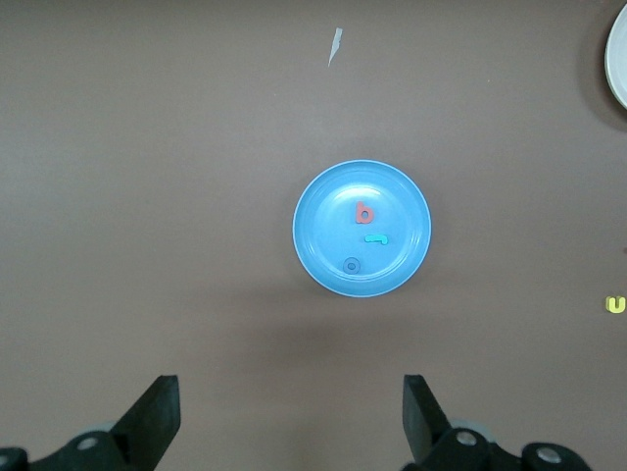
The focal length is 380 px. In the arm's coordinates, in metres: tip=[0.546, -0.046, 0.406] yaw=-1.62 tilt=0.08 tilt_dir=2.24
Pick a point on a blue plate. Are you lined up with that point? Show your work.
Blue plate: pixel (323, 246)
Spot straight below the gripper: (325, 243)
Gap right in the image: about -0.003 m
Gap up in the image: about -0.004 m
Image right, in the arm's axes = (cos(yaw), sin(yaw)) = (cos(-1.62), sin(-1.62)) = (-0.049, -0.999)
Image up, in the arm's axes = (-sin(yaw), cos(yaw)) = (0.999, -0.049)
Move = gap right * image right + gap up * image up = -0.003 * (-0.049, -0.999) + (-0.004) * (0.999, -0.049) = (-0.004, 0.003) m
New position = tip + move = (0.546, -0.046) + (-0.004, 0.003) = (0.542, -0.043) m
Distance to move = sqrt((-0.004)^2 + 0.003^2) = 0.005 m
Lined up (within 0.02 m)? 0.005 < 0.02, so yes
